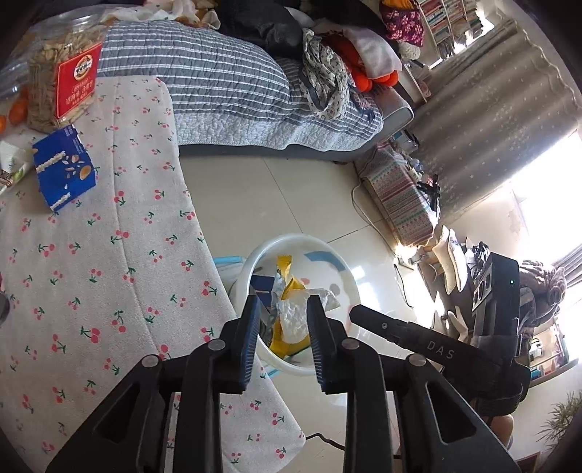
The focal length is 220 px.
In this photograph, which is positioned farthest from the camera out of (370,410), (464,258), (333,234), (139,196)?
(464,258)

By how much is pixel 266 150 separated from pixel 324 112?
0.264 metres

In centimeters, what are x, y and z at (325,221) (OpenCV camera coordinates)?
(16.6, -9.6, 89.3)

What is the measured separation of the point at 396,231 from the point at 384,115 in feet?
2.163

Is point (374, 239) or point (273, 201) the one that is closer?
point (273, 201)

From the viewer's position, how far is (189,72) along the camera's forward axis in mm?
298

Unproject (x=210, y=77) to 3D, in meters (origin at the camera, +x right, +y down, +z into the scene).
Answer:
(-0.147, -0.335, 0.336)

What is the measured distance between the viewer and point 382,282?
985mm

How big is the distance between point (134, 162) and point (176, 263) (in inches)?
5.00

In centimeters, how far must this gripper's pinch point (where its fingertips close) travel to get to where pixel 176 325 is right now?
10.3

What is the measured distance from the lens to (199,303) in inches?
7.46

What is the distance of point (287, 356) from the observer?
0.330 m

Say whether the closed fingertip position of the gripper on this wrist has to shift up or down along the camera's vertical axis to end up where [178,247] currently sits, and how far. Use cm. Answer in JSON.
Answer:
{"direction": "up", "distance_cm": 3.3}

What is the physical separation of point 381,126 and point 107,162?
3.362ft

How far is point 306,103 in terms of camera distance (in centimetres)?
52.6

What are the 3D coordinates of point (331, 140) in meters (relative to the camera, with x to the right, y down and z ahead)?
(0.179, -0.397, 0.766)

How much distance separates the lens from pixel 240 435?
14.7 cm

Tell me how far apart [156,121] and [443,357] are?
0.396 m

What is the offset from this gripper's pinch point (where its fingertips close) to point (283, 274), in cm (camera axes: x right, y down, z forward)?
(-0.1, 0.2, 15.3)

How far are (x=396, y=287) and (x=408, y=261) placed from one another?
26.8 centimetres

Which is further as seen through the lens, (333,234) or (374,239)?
(374,239)

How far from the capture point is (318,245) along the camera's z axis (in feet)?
1.069

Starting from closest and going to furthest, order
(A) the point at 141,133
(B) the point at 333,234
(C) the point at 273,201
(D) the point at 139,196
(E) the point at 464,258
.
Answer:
(D) the point at 139,196
(A) the point at 141,133
(C) the point at 273,201
(B) the point at 333,234
(E) the point at 464,258

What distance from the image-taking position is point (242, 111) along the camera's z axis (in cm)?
46.1

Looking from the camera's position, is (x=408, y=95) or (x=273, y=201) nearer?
(x=273, y=201)

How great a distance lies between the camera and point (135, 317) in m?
0.144

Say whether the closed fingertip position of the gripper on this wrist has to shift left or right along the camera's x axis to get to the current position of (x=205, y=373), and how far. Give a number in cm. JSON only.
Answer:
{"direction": "left", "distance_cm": 2.5}
